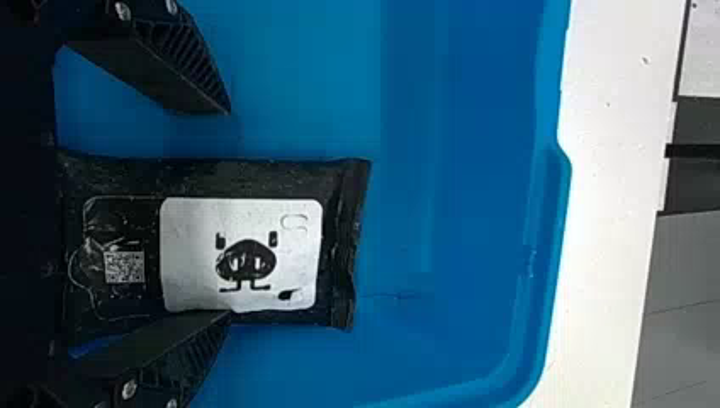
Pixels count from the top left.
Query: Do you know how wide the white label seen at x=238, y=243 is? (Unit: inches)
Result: 2.6 inches
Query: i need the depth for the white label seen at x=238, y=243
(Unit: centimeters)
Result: 15.9 centimeters
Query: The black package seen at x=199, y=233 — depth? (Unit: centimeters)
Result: 15.4 centimeters
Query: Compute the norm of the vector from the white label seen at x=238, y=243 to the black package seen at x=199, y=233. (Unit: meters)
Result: 0.016 meters
